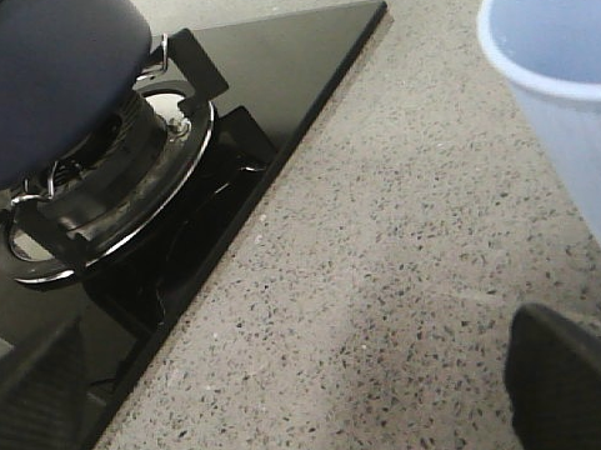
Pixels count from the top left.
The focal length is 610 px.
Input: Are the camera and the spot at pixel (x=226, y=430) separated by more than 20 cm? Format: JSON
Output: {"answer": true}
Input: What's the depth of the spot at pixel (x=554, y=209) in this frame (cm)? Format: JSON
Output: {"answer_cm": 23.1}
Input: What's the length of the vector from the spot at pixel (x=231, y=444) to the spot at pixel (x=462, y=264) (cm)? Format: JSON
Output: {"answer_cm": 11.1}
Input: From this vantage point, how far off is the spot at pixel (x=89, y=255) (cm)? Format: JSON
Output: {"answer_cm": 34.5}
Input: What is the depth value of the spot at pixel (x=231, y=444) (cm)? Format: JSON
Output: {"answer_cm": 23.7}
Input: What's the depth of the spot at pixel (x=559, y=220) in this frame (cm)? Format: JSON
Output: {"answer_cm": 22.6}
